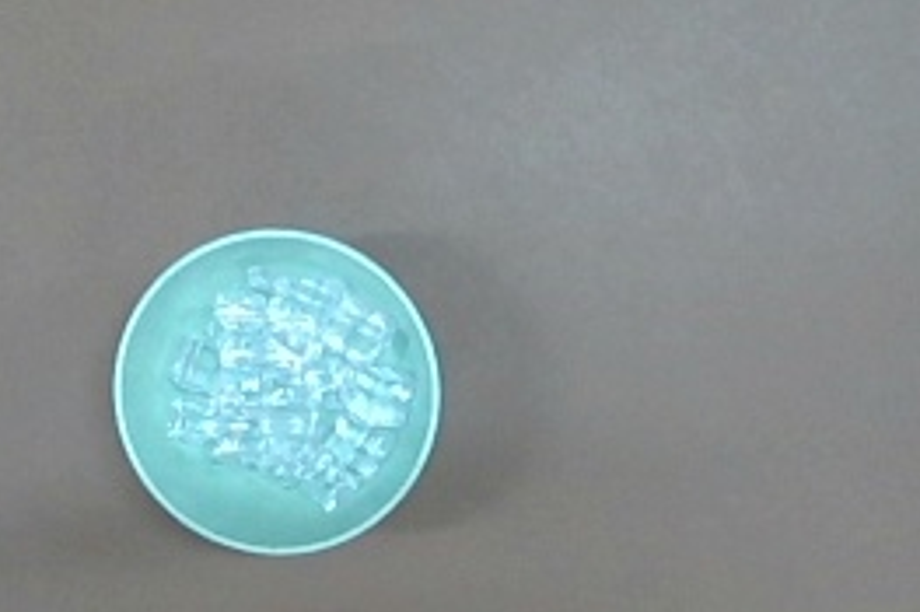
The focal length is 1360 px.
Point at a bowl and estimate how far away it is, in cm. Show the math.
Location: (134, 403)
Edges: (113, 391), (442, 391)
Size in pixels = 442 - 113 = 329 px
Physical size ≈ 13.8 cm
Depth = focal length · physical size / size in pixels = 1360 · 13.8 / 329 = 57.0 cm
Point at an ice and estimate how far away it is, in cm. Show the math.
Location: (274, 386)
Edges: (199, 332), (399, 433)
Size in pixels = √((399 - 199)² + (433 - 332)²) = 224 px
Physical size ≈ 9.6 cm
Depth = focal length · physical size / size in pixels = 1360 · 9.6 / 224 = 58.3 cm
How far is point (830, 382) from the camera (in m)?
0.61
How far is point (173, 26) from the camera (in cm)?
58.8
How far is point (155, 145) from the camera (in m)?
0.59
